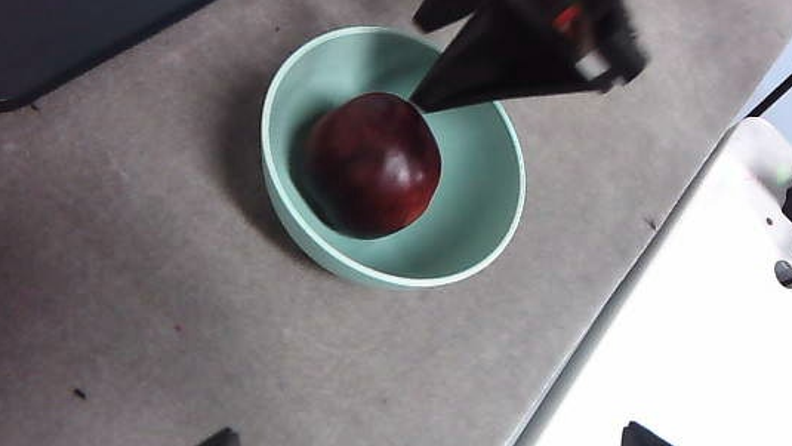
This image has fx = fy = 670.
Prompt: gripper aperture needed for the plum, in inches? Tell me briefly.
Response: Probably around 2.3 inches.

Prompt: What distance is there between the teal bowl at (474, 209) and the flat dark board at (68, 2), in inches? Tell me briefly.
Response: Best guess: 8.0 inches.

